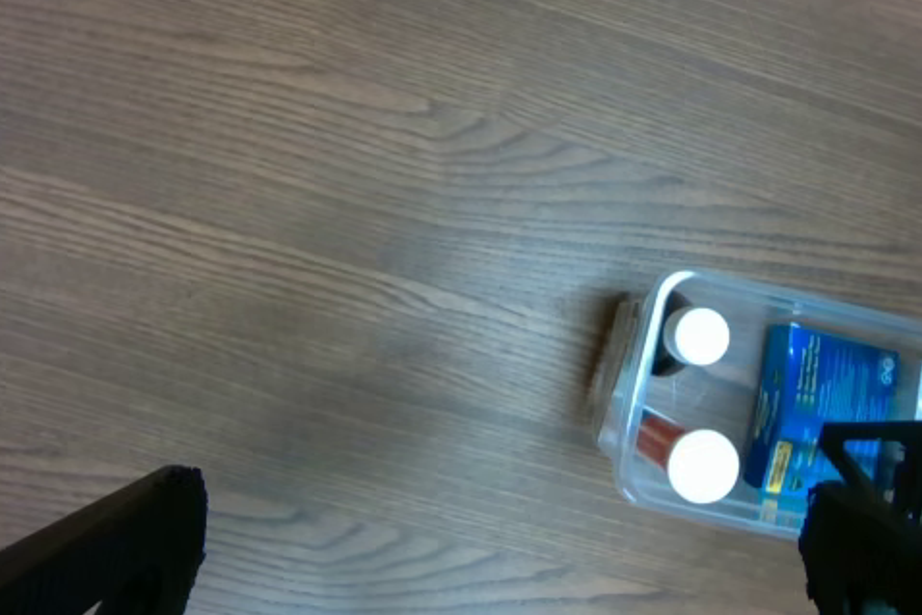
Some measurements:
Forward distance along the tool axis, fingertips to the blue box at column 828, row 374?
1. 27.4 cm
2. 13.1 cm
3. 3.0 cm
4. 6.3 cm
1. 27.4 cm
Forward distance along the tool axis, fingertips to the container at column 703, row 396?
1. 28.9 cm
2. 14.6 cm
1. 28.9 cm
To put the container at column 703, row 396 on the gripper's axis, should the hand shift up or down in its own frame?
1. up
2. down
2. down
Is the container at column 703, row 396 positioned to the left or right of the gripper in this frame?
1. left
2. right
2. right
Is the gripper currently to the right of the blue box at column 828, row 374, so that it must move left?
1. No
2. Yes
1. No
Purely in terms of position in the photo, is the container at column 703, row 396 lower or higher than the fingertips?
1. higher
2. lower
1. higher
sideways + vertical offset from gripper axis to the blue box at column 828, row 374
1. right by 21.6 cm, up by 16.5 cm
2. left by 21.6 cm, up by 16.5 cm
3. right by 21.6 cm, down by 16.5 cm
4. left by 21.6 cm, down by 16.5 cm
3. right by 21.6 cm, down by 16.5 cm
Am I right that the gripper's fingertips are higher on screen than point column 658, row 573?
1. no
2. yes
2. yes
